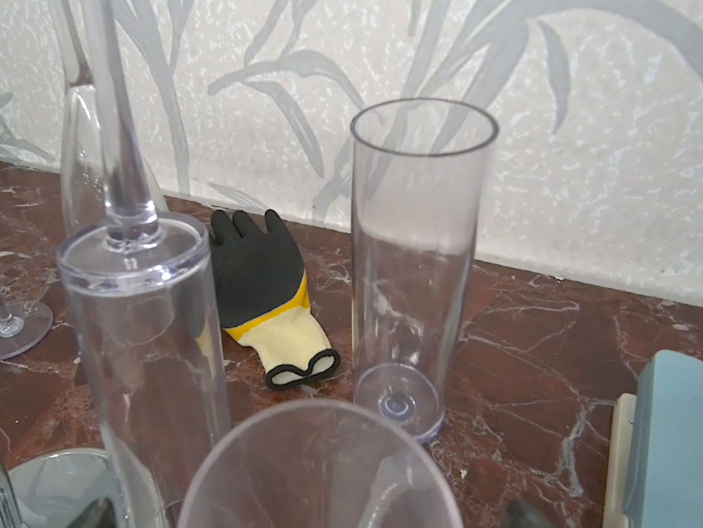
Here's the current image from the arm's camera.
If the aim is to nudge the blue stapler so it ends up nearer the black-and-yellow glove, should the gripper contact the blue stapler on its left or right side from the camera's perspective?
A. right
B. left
A. right

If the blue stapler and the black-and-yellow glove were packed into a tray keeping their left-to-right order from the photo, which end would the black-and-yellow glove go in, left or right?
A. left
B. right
A. left

